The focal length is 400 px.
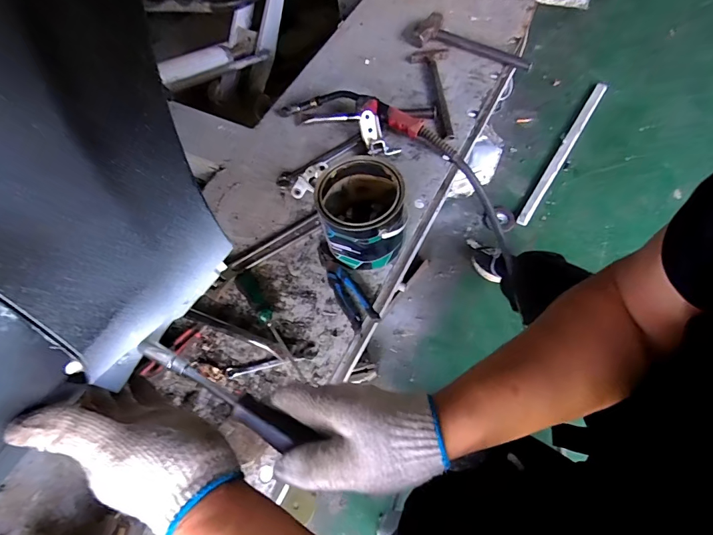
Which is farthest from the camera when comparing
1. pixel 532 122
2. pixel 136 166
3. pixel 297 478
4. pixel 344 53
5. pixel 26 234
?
pixel 532 122

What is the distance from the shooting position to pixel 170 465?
11.24 inches

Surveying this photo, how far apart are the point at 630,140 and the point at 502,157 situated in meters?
0.46

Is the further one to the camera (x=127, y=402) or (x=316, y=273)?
(x=316, y=273)

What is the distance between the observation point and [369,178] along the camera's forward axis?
786mm

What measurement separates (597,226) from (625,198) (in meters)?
0.15

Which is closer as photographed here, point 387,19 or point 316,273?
point 316,273

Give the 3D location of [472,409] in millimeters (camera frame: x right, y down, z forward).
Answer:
(89, 109, 309)

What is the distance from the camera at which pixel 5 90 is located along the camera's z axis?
0.558ft

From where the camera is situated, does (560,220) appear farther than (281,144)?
Yes

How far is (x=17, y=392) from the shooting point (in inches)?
10.02

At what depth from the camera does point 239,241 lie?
0.87 meters

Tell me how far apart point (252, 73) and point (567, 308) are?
1.57m

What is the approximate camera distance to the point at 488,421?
313 millimetres

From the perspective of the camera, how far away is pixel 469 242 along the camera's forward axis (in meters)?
1.39

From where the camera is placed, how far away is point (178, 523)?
27.6 centimetres

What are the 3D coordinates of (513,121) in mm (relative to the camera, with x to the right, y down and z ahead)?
(628, -584, 1611)

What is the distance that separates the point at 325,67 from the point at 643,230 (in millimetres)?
1130

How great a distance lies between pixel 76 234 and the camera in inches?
9.18

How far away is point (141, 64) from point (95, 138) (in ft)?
0.15

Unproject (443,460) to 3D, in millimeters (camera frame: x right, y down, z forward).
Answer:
(63, 141, 294)

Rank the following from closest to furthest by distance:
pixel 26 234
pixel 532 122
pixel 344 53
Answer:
pixel 26 234 → pixel 344 53 → pixel 532 122

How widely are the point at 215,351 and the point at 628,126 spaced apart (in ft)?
5.45
